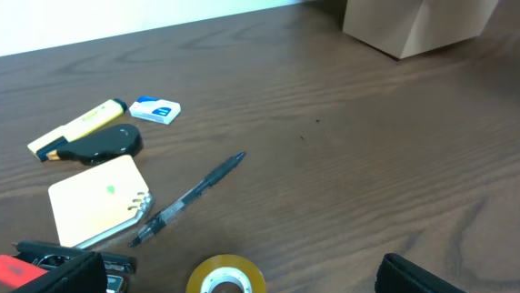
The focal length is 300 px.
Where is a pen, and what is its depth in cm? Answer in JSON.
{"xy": [166, 214], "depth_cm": 26.2}
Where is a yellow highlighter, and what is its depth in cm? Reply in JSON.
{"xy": [71, 131], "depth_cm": 33.1}
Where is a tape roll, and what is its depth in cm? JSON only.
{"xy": [227, 268], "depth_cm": 21.4}
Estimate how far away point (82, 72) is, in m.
0.451
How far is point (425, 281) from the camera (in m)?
0.073
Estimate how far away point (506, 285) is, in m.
0.218
